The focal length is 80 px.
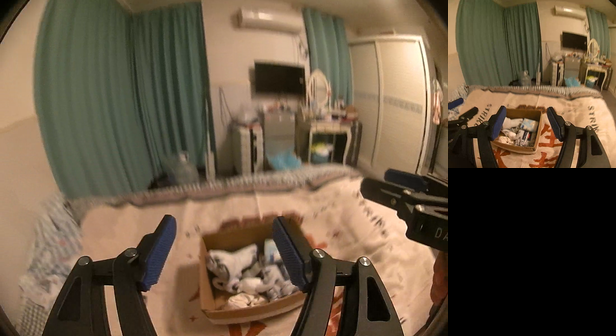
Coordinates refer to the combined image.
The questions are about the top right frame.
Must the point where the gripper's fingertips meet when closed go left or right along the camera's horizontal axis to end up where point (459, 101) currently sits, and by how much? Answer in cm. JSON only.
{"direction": "left", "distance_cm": 18.8}

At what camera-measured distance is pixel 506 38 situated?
73.43 inches

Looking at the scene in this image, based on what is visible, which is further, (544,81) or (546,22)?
(544,81)

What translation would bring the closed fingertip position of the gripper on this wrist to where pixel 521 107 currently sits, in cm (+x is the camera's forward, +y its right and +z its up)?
(39.4, -6.6, -11.7)

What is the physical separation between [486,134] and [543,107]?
47.0 cm

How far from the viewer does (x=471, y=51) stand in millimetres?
863

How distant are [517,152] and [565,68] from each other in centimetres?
179.2

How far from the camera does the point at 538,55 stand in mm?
2103

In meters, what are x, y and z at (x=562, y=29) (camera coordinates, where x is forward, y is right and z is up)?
(1.605, 0.813, 1.432)

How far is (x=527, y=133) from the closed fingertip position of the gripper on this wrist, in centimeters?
24.5

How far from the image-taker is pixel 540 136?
332 millimetres

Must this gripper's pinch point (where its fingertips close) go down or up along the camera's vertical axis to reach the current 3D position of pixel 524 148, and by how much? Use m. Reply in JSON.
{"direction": "down", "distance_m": 0.173}

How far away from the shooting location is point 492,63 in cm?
142.2

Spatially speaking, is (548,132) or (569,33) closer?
(548,132)

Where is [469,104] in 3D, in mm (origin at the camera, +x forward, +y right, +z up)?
(459, -475, -153)

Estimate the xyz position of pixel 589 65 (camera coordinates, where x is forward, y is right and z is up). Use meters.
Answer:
(1.511, 1.373, 0.439)

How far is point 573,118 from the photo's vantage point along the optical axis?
37.2 cm

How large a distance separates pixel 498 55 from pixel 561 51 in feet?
5.09

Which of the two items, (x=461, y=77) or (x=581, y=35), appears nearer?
(x=461, y=77)

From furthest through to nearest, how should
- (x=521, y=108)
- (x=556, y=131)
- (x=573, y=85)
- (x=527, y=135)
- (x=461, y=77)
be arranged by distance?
1. (x=573, y=85)
2. (x=461, y=77)
3. (x=521, y=108)
4. (x=527, y=135)
5. (x=556, y=131)

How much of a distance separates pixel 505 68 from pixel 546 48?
120.3 centimetres

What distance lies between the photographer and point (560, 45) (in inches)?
71.56

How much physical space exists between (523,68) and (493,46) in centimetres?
113.2

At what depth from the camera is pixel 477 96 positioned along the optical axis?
0.59 metres

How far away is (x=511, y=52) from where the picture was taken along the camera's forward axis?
2073 mm

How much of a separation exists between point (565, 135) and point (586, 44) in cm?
238.0

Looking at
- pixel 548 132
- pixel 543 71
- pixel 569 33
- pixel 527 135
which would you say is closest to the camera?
pixel 527 135
